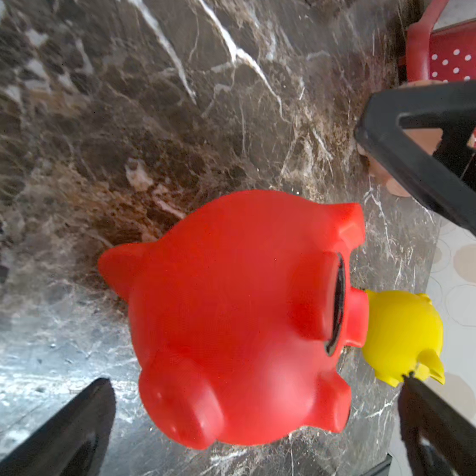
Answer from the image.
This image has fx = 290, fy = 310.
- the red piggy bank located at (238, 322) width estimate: 0.111 meters
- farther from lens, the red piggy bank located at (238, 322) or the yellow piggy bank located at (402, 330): the yellow piggy bank
